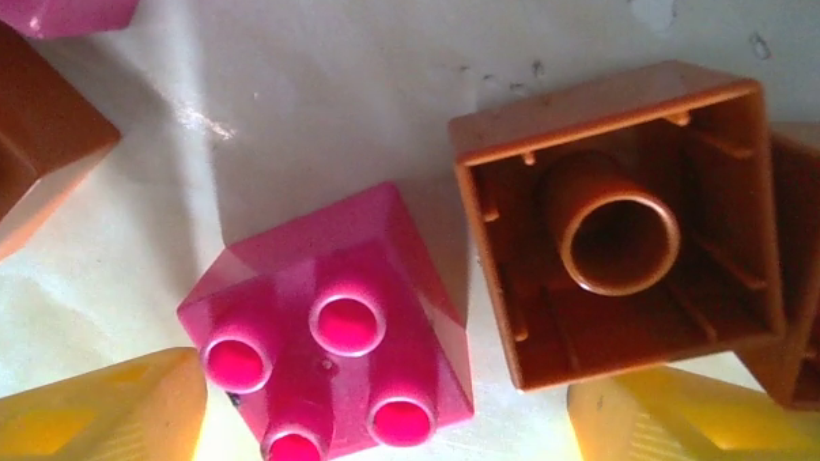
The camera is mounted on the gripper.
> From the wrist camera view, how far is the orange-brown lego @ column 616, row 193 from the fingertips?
5.4 centimeters
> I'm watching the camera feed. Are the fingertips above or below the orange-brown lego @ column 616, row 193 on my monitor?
below
